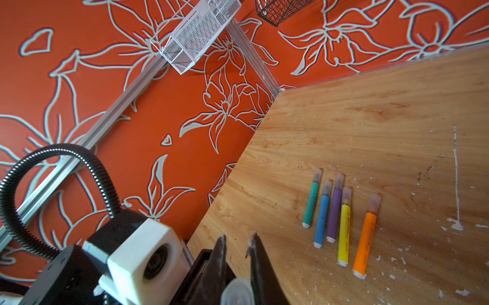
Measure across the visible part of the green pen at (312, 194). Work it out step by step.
Actual size ≈ 13.6 cm
Endpoints: (305, 227), (319, 168)
Apparent size = √((319 − 305)² + (227 − 168)²) = 61 px
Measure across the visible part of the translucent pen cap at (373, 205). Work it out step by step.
Actual size ≈ 3.3 cm
Endpoints: (371, 212), (377, 194)
Apparent size = √((377 − 371)² + (212 − 194)²) = 19 px
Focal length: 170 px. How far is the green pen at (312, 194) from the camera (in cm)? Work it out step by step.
Distance = focal length × actual size / apparent size = 170 × 13.6 / 61 = 37.9 cm
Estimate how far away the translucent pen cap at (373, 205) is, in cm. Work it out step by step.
Distance = focal length × actual size / apparent size = 170 × 3.3 / 19 = 29.5 cm
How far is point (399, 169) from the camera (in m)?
0.32
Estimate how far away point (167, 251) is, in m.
0.11
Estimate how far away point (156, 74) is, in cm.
56.0
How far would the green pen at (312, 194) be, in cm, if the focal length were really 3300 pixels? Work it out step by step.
Distance = focal length × actual size / apparent size = 3300 × 13.6 / 61 = 735.7 cm
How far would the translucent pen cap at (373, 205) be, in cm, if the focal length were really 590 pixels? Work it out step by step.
Distance = focal length × actual size / apparent size = 590 × 3.3 / 19 = 102.5 cm
